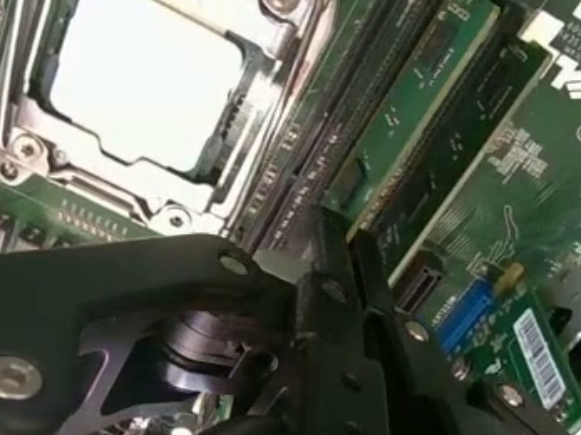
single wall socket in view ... NO
can see the CPU socket ... YES
distant one of pixel (300, 296), pixel (121, 159) ... pixel (121, 159)
depth reading for pixel (188, 117) ... 7 in
